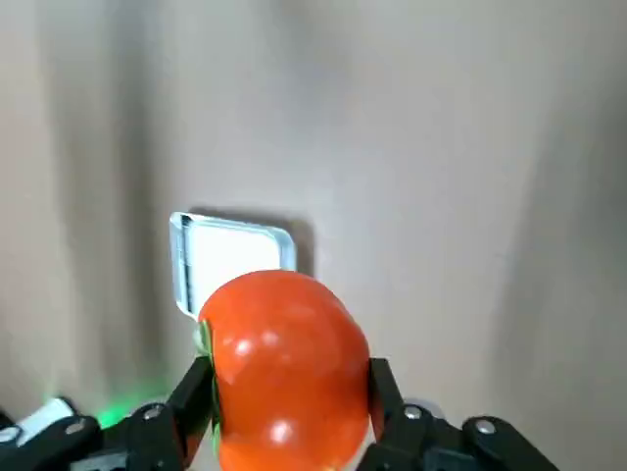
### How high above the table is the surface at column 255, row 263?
approximately 3.2 centimetres

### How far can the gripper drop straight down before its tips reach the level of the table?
approximately 23.2 centimetres

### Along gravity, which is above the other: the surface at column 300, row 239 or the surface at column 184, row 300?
the surface at column 184, row 300

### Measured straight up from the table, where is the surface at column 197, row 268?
approximately 2.6 centimetres

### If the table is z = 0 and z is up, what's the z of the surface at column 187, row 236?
approximately 2.9 centimetres

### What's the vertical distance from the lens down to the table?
approximately 34.5 centimetres

